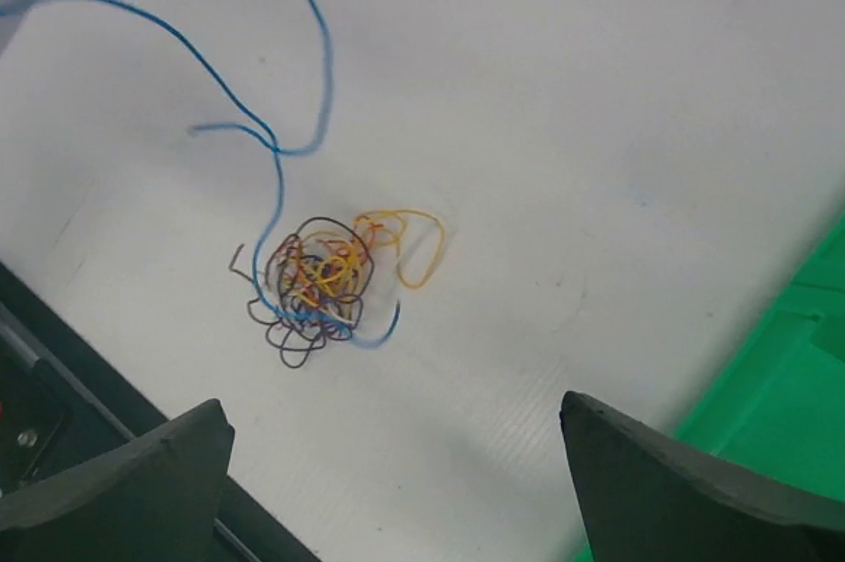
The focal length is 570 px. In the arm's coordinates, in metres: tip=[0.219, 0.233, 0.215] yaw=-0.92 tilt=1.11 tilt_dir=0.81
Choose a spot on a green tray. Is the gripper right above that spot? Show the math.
Green tray: at (780, 412)
Where the gripper would land: (505, 435)
Gap right in the picture ≈ 0.147 m
Gap up in the picture ≈ 0.010 m
Picture right, in the arm's axes = (cos(yaw), sin(yaw)) = (cos(-0.92), sin(-0.92)) = (0.606, -0.796)
Picture up, in the arm's axes = (-sin(yaw), cos(yaw)) = (0.796, 0.606)
Move = gap right · picture right + gap up · picture up = 0.147 · (0.606, -0.796) + 0.010 · (0.796, 0.606) = (0.097, -0.111) m
New position = tip + move = (0.219, 0.233) + (0.097, -0.111) = (0.316, 0.122) m
Length of the move = √(0.097² + (-0.111)²) = 0.147 m
Lined up (within 0.02 m)? 0.147 ≥ 0.02, so no
